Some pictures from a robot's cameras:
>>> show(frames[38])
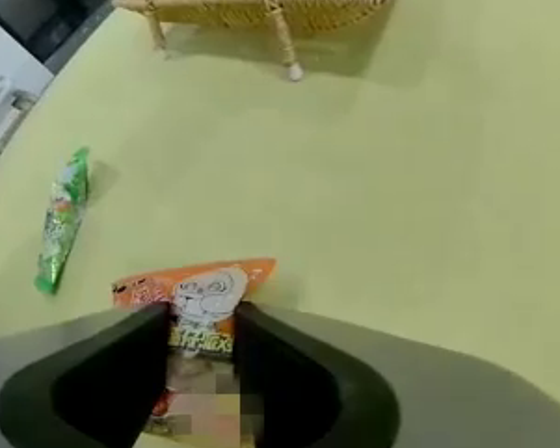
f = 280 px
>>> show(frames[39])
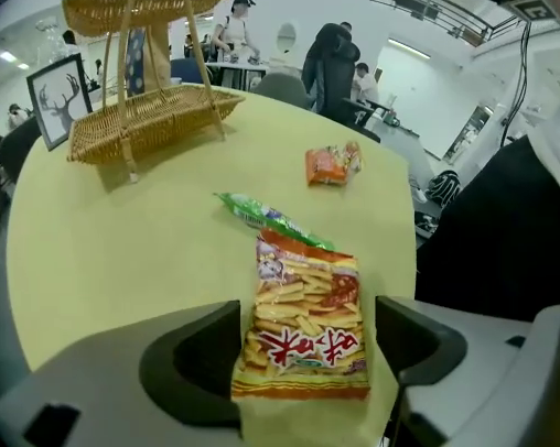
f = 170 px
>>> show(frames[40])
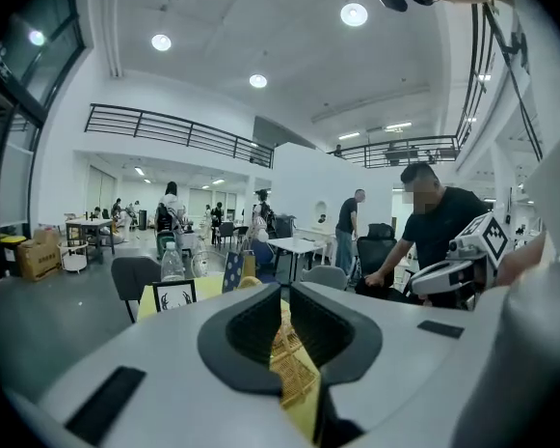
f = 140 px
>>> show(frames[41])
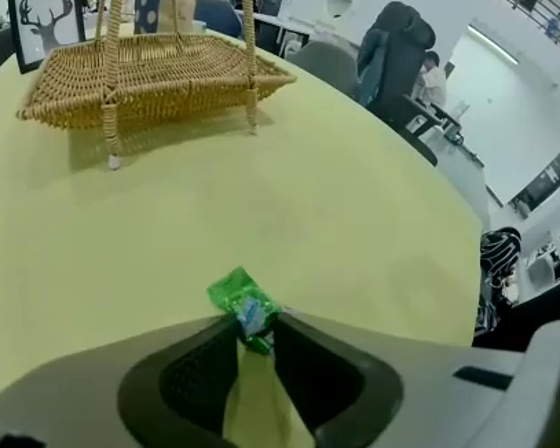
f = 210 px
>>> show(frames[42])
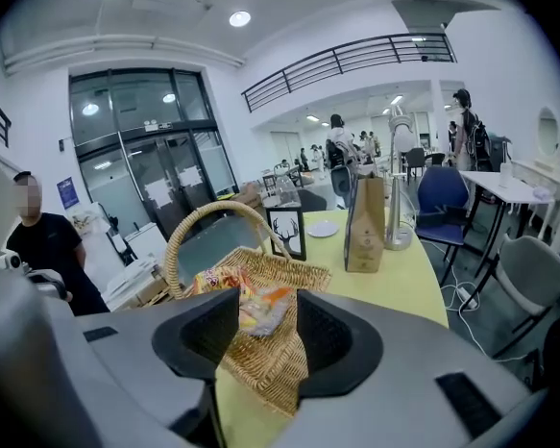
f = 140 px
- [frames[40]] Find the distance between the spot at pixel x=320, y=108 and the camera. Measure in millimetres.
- About 5008 millimeters
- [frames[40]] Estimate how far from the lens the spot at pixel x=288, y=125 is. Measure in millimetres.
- About 5469 millimeters
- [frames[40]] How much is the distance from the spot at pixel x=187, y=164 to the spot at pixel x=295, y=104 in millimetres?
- About 4781 millimeters
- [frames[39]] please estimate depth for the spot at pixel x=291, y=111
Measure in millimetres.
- About 417 millimeters
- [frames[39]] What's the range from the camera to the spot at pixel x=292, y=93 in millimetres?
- About 992 millimeters
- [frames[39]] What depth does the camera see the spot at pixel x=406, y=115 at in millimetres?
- About 3314 millimeters
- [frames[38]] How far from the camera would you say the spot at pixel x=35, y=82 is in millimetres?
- About 1720 millimeters
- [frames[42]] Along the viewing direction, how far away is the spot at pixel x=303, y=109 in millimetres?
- About 3511 millimeters
